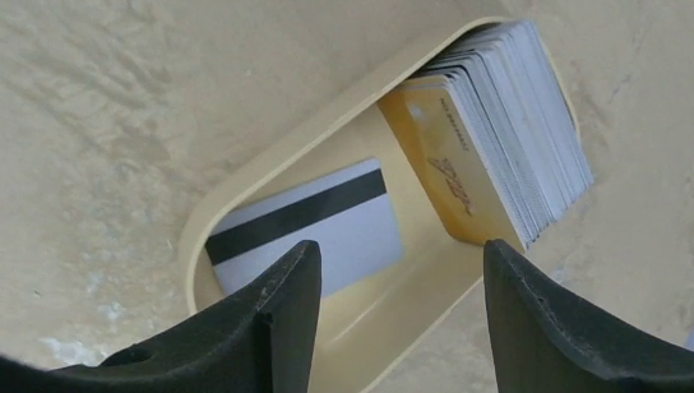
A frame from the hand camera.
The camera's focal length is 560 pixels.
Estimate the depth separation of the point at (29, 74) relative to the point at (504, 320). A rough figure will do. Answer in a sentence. Relative to the camera, the point at (29, 74) is deeper than the point at (504, 320) by 0.09 meters.
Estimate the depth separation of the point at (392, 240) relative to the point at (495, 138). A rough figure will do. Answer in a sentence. Relative to the camera, the point at (392, 240) is deeper than the point at (495, 138) by 0.05 meters.
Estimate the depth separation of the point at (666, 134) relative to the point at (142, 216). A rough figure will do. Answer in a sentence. Relative to the camera, the point at (666, 134) is deeper than the point at (142, 216) by 0.12 meters.
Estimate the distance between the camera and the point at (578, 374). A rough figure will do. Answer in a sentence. The z-distance from the camera to the point at (578, 374) is 0.07 meters.
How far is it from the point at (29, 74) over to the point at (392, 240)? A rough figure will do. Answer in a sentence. The distance of the point at (29, 74) from the point at (392, 240) is about 0.16 meters.
